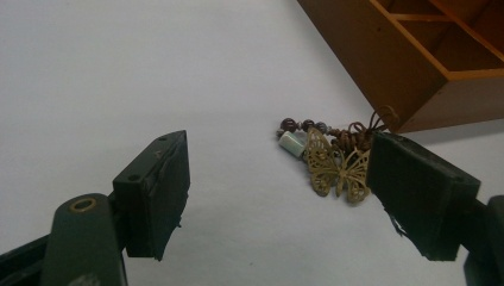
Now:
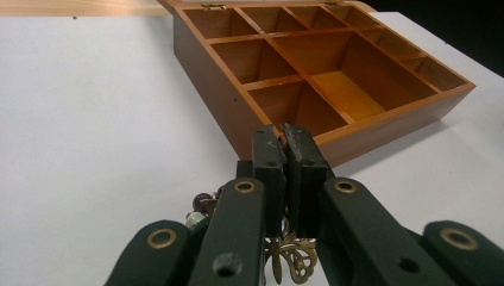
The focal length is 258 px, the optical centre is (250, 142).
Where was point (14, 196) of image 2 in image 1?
[171, 85]
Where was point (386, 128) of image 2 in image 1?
out of view
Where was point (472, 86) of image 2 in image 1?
out of view
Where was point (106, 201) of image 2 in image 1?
[245, 105]
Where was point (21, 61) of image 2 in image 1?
out of view
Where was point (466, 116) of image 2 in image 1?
out of view
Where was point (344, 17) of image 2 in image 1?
out of view
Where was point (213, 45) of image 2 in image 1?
out of view
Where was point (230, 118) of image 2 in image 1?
[363, 52]
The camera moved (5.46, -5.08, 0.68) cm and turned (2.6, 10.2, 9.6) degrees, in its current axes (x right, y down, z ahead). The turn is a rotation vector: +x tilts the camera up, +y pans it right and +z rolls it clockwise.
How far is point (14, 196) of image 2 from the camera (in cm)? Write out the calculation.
Same point in image 1: (171, 85)
Lens distortion: small
Corrected for the turn = (171, 85) rotated by (-2.6, -10.2, -9.6) degrees = (110, 112)
Shift in x = 110 − 14 = 96 px
Pixels from centre = 110 − 250 = -140 px
Depth = (focal length × move right − pixels from centre × move ahead) ÷ shift = (258 × 5.46 − (-140) × 0.68) ÷ 96 = (1408.68 − (-95.2)) ÷ 96 = 1503.88 ÷ 96 = 15.7 cm
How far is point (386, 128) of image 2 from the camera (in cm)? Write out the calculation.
Same point in image 1: out of view, so can't triangulate
Depth by eye ≈ 21.5 cm
